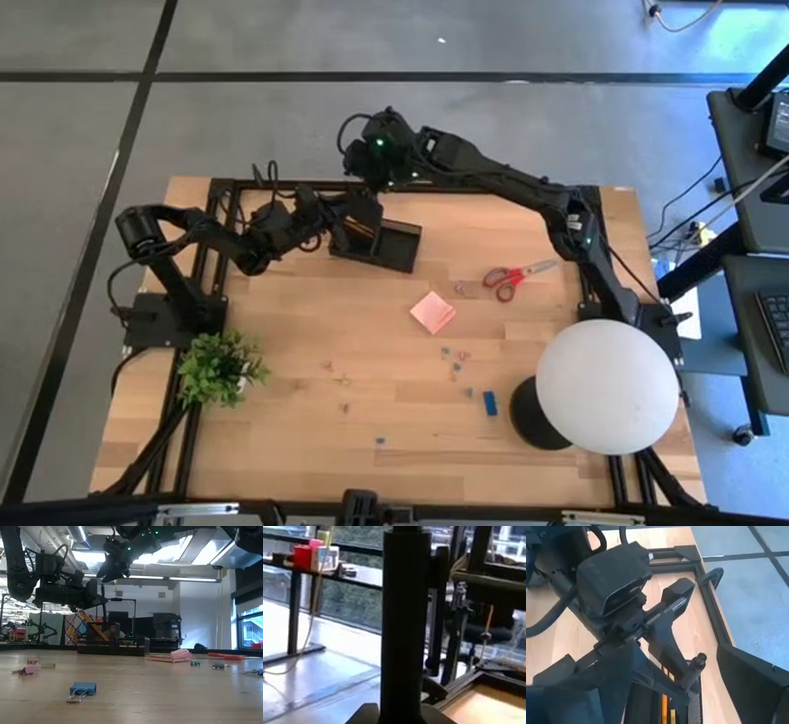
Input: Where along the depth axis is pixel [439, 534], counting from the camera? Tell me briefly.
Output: It's roughly 3.50 meters from the lens.
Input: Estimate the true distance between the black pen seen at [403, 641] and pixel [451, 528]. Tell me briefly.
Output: Looks like 3.50 meters.
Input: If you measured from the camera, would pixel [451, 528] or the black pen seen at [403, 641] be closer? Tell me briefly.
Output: It looks like the black pen seen at [403, 641] is nearer.
